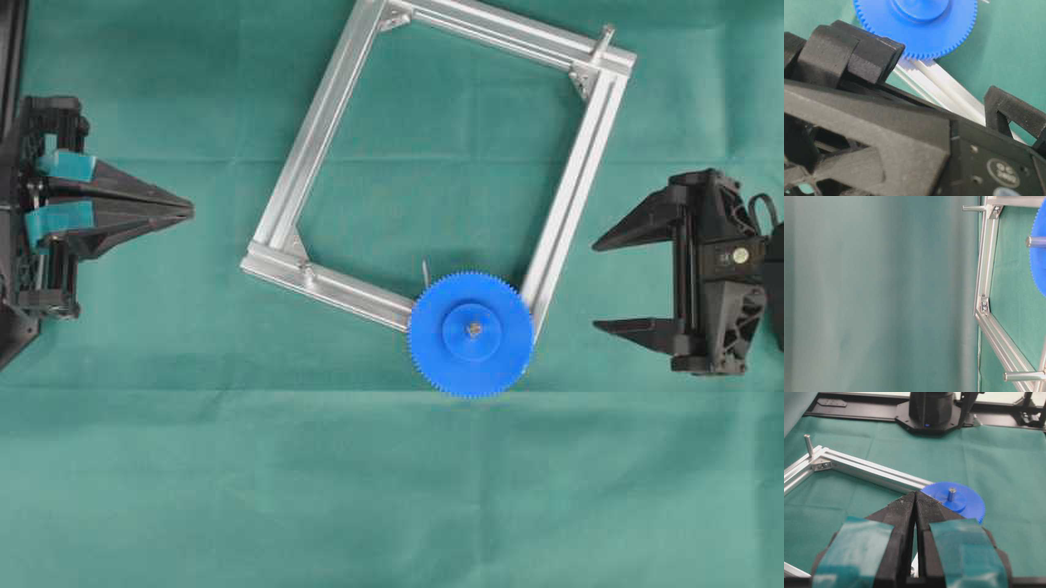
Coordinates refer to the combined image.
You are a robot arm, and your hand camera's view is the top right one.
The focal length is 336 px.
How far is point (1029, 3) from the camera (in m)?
0.376
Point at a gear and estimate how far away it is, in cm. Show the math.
Position in the image: (939, 25)
Edge pixels: (855, 12), (977, 12)
Size in pixels = 977 − 855 = 122 px
Physical size ≈ 11.6 cm
Distance from the camera = focal length × physical size / size in pixels = 336 × 11.6 / 122 = 31.9 cm
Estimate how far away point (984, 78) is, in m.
0.351
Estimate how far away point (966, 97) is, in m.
0.329
